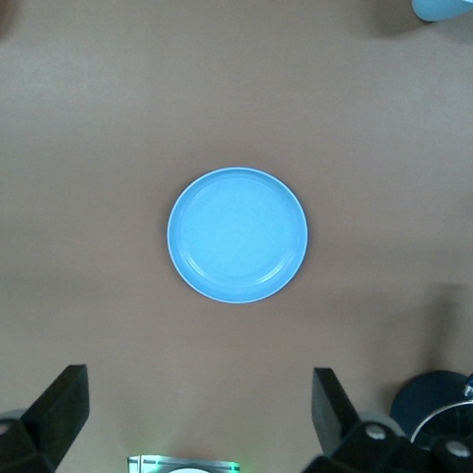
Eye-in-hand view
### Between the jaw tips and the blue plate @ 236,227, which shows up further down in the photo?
The jaw tips

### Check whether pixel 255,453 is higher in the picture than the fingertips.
No

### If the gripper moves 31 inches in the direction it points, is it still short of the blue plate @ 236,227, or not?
No

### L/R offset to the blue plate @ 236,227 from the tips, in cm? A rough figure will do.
3 centimetres right

